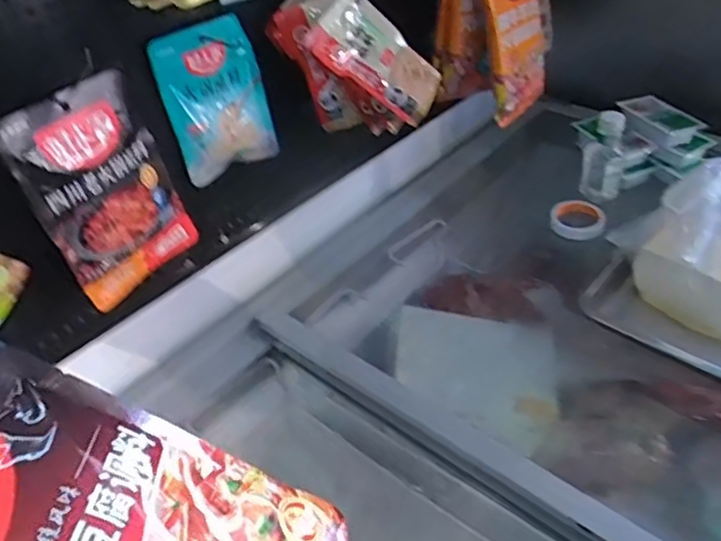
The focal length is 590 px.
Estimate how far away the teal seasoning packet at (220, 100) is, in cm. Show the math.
Opposite edges: (195, 24), (243, 163)
Physical size ≈ 18.0 cm
Size in the image = √((243 - 195)² + (163 - 24)²) = 147 px
Distance = focal length × physical size / size in the image = 590 × 18.0 / 147 = 72.2 cm
